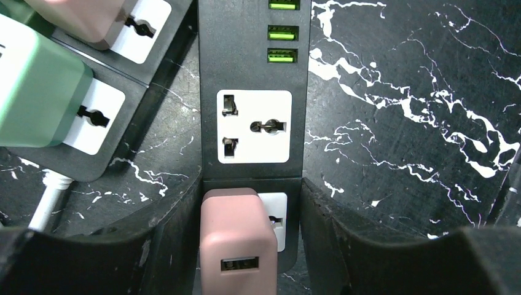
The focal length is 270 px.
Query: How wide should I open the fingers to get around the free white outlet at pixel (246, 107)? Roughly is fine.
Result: 3 centimetres
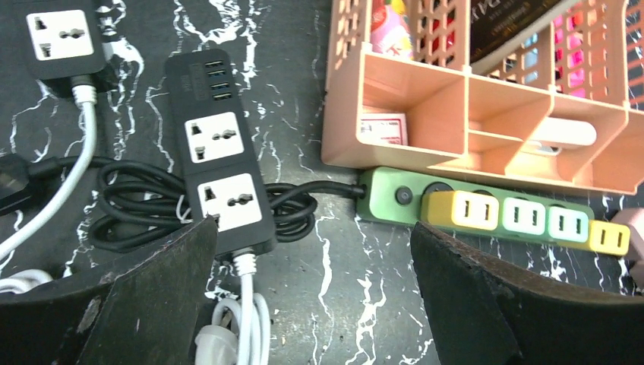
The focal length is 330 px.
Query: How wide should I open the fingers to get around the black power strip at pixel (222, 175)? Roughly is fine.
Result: 5 centimetres
